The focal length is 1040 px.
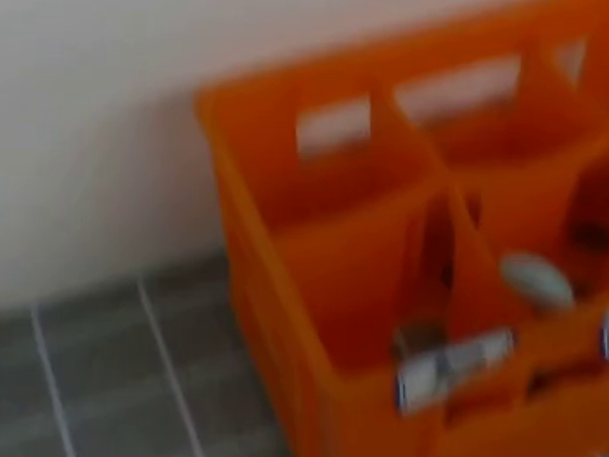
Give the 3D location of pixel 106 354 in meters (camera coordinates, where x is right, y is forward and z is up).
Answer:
(-0.092, 0.483, -0.058)

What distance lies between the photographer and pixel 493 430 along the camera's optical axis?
388 millimetres

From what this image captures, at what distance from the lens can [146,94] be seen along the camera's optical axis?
400 millimetres

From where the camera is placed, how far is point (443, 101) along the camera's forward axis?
1.639ft

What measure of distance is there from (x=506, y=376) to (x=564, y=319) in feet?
0.096

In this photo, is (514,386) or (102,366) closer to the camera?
(514,386)

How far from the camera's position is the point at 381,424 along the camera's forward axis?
353 millimetres

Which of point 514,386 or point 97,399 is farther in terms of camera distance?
point 97,399

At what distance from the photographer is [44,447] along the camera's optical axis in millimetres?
452

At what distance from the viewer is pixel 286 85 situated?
1.385ft

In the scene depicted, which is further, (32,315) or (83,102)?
(32,315)

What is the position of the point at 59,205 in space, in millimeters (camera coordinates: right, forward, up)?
(-101, 427, 10)

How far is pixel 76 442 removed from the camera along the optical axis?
0.453 meters

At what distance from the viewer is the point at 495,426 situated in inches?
15.18

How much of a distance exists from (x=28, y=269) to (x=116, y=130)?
8.4 centimetres

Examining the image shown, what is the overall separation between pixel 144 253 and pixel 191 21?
0.130m

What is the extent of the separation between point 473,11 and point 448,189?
0.077 meters

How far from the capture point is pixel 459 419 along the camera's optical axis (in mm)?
380

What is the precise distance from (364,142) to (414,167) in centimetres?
5.6

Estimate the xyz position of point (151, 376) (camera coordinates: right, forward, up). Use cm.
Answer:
(-7.0, 47.4, -6.8)

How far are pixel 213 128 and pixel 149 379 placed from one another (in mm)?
135
